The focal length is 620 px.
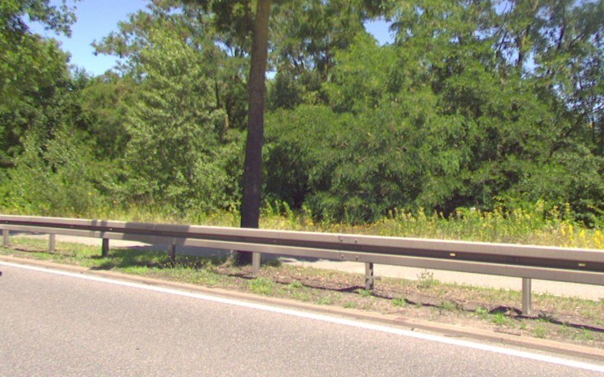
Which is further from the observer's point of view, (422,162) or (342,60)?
(342,60)

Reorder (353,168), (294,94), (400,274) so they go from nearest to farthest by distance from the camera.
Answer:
(400,274) < (353,168) < (294,94)

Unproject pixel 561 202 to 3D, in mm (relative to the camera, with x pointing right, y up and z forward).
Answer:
(7580, -407, 17712)

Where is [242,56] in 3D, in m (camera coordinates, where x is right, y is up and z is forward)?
(-2.96, 6.50, 31.33)

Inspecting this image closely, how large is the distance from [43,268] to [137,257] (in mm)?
1660

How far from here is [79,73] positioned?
44.7m

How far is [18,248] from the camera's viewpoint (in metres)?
8.94

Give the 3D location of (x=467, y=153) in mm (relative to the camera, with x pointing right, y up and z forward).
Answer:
(5338, 1107, 19618)

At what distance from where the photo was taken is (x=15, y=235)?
900cm

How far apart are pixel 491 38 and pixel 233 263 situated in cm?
1451

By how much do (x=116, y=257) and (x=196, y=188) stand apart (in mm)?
11720

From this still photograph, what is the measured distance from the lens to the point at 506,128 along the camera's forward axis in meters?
18.7

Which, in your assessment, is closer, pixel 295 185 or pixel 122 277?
pixel 122 277

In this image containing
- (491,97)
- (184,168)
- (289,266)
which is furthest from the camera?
(184,168)

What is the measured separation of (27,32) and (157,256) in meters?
9.18

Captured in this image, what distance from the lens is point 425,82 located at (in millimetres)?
21382

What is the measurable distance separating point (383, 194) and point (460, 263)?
14.7 m

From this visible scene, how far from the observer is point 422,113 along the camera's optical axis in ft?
60.1

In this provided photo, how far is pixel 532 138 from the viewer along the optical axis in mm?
18590

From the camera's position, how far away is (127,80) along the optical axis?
3303 cm

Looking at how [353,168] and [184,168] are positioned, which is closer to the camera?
[353,168]

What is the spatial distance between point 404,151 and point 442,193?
1.80 m

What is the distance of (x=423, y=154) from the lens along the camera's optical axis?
736 inches
